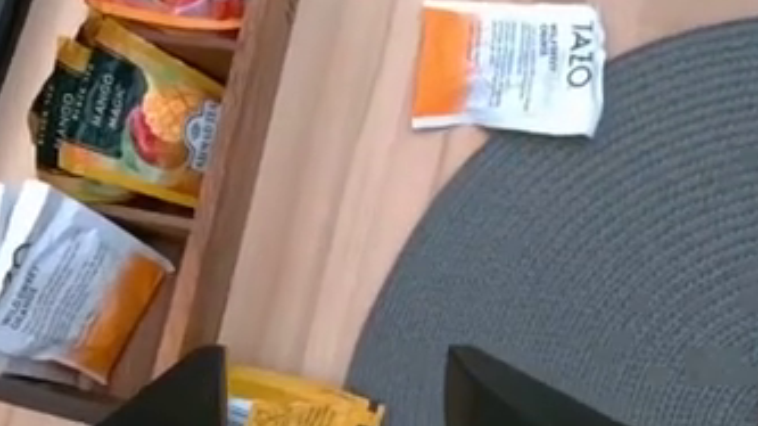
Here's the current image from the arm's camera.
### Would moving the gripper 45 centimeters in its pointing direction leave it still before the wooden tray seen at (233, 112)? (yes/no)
No.

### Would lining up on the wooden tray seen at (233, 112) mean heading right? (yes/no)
No.

